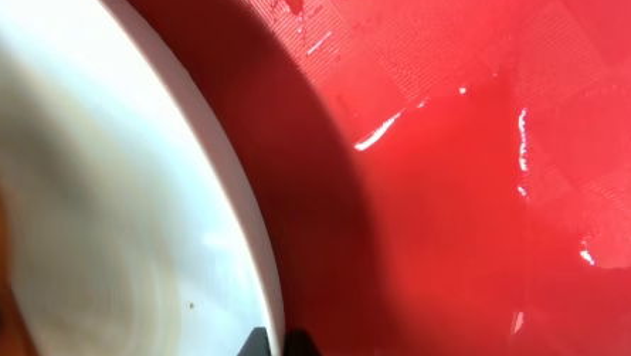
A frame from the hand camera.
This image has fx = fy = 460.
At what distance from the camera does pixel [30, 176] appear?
Maybe 11.2 cm.

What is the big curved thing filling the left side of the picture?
a white plate or bowl

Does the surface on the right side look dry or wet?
wet

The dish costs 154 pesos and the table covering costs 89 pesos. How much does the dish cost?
154 pesos

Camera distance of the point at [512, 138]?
I'd say 7.5 cm.

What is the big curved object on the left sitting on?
It is sitting on a shiny red patterned covering.

